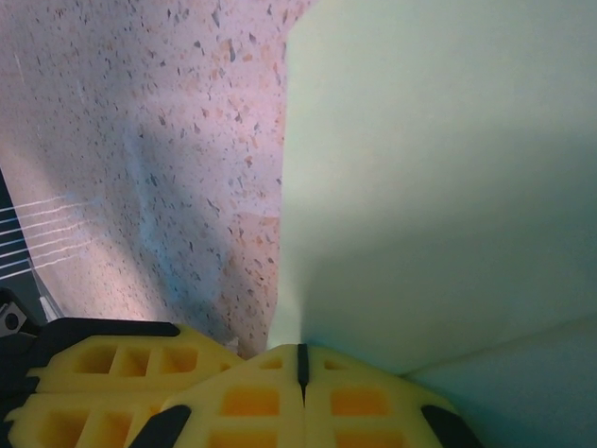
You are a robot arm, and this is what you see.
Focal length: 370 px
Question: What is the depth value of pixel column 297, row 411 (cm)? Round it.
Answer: 6 cm.

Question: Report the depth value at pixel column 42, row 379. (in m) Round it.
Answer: 0.10 m.

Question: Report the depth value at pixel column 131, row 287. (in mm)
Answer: 201 mm.

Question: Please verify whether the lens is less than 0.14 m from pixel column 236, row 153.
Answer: Yes.

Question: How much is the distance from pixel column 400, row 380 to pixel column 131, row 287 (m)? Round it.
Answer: 0.17 m.

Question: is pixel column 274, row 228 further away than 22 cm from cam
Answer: No.

